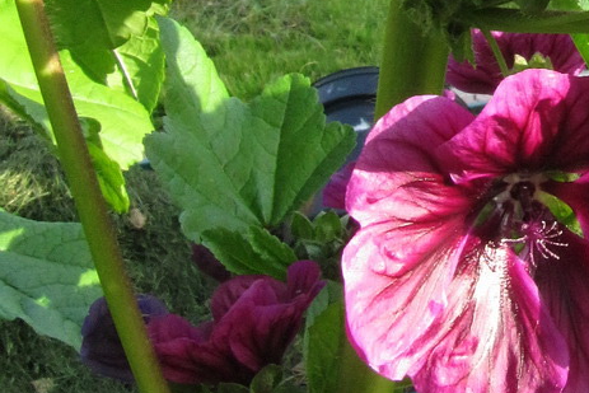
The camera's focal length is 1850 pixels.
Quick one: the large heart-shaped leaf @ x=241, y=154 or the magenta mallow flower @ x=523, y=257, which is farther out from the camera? large heart-shaped leaf
